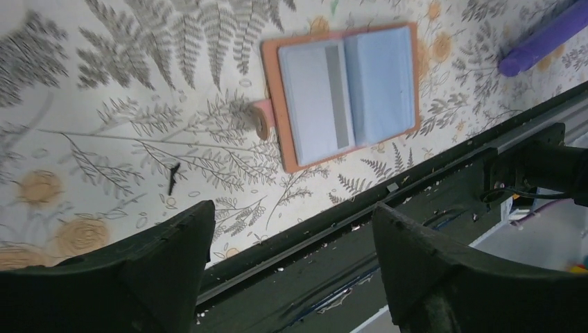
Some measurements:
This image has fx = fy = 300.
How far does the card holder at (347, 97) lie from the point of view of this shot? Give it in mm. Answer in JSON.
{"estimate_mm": 257}
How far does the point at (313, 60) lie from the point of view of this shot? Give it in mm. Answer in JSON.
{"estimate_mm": 233}
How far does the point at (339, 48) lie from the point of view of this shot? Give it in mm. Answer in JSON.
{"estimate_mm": 244}
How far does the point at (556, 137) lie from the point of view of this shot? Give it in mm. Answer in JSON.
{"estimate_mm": 458}
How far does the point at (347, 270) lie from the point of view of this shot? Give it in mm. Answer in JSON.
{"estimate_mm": 310}
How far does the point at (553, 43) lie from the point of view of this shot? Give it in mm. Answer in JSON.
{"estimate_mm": 360}
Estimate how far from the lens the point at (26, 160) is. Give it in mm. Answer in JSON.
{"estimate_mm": 168}
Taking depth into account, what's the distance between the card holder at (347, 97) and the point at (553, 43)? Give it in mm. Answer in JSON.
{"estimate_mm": 303}
